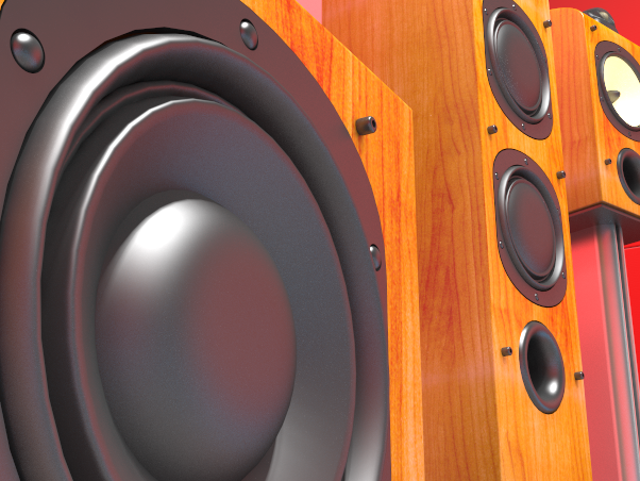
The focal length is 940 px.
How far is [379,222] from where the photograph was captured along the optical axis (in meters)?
0.51

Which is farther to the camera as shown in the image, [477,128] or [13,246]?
[477,128]

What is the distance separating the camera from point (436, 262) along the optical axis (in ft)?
3.35

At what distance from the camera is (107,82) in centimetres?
32

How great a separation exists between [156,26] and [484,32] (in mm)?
781

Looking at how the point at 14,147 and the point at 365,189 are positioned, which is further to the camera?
the point at 365,189

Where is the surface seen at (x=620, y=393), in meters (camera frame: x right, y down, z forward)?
(0.47, 0.24, 1.48)

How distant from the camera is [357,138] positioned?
0.51 m

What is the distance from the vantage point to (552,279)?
108cm

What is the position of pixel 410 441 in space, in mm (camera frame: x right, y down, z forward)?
(49, 107, 504)

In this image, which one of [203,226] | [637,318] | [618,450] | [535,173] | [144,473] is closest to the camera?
[144,473]

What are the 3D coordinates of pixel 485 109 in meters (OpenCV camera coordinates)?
(0.18, -0.15, 1.05)

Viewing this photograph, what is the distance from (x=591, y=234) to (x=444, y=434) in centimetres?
73

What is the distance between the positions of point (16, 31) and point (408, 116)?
0.31 metres

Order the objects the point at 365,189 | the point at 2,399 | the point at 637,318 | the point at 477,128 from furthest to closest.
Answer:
the point at 637,318, the point at 477,128, the point at 365,189, the point at 2,399

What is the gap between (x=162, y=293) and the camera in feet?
1.13

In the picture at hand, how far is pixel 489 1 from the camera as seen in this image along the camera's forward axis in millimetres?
1118

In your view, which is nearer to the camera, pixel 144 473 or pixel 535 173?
pixel 144 473

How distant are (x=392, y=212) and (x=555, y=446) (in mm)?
568

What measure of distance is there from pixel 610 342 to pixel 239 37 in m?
1.23

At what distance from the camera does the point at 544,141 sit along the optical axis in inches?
45.4

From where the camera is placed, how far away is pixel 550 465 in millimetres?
987

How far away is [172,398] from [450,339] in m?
0.67
